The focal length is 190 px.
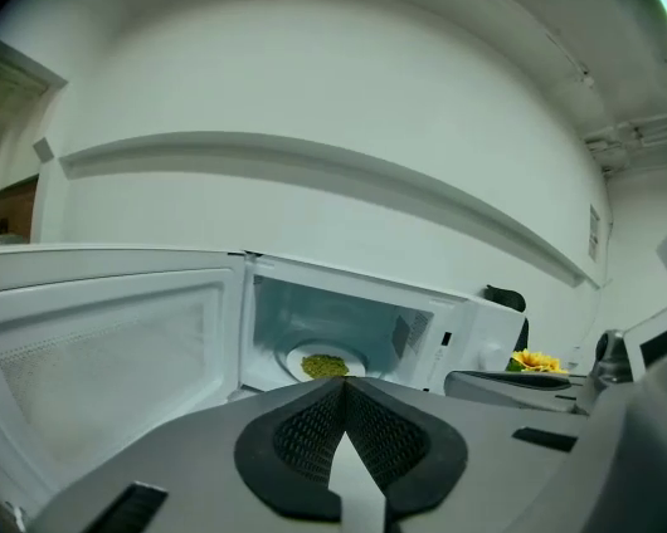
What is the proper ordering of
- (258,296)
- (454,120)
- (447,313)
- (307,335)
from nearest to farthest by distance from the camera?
(447,313), (258,296), (307,335), (454,120)

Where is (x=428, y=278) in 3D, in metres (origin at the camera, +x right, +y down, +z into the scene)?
(0.531, 0.061, 0.985)

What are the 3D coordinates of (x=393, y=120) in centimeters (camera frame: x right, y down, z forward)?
(26.9, -69.7, 75.8)

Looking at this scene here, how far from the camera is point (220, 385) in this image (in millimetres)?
238

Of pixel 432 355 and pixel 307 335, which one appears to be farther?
pixel 307 335

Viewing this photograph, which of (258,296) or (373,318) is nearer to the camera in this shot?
(258,296)

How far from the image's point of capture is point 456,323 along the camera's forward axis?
24.4 centimetres

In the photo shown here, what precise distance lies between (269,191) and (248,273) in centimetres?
74.8

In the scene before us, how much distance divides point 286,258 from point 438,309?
0.23 meters

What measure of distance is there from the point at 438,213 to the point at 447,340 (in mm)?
921

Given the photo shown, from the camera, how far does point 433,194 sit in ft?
3.08

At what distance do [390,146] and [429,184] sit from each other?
27.2 centimetres

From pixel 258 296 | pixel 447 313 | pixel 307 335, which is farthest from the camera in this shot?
pixel 307 335

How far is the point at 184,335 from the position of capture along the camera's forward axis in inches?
7.22

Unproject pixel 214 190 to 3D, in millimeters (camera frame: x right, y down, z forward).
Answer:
(-611, -400, 873)

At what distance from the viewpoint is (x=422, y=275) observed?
982mm

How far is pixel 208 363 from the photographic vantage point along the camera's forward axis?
0.22 metres

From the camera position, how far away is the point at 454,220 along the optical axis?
970mm

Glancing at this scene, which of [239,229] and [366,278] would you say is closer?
[366,278]

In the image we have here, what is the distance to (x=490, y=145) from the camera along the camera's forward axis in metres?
0.80

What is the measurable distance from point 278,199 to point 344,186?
32.7cm

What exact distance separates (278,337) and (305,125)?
2.791ft

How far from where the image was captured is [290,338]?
44.6 centimetres
